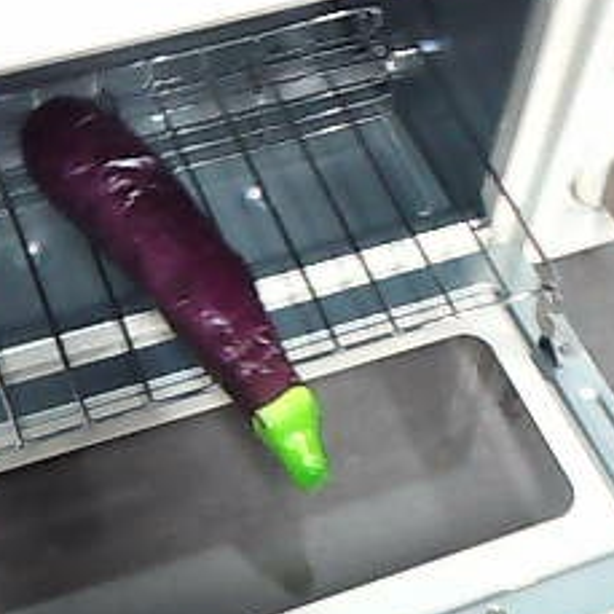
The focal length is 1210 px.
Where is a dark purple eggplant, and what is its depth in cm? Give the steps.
Location: (162, 250)
Opposite edges: (40, 106), (321, 427)
Apparent span = √((321 − 40)² + (427 − 106)²) = 427 px
Real span ≈ 15.2 cm
Distance = focal length × real span ÷ apparent span = 1210 × 15.2 ÷ 427 = 43.1 cm
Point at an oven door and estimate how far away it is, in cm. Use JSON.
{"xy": [237, 567], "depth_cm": 47.6}
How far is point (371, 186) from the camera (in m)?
0.531
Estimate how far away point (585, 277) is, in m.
0.553
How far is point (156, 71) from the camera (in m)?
0.543
